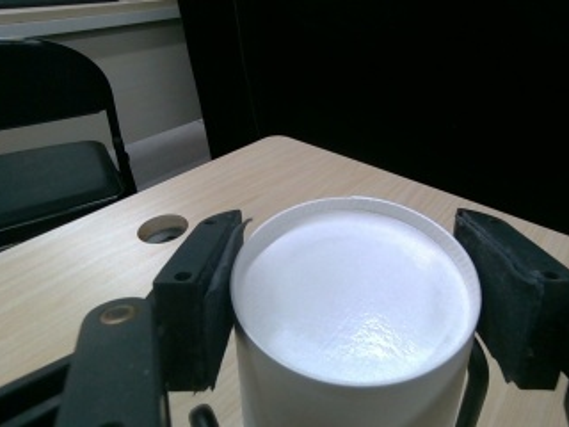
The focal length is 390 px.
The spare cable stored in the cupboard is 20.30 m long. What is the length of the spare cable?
20.30 m
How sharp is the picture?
Slightly soft and grainy
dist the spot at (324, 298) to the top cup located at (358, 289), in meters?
about 0.008 meters
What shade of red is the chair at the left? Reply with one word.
Black
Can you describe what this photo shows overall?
A black two-fingered gripper is around a white, round, cup-like object above a light wood-look table. The table has a rounded corner and a round hole in its surface. A dark chair stands at the left, and much of the background is black.
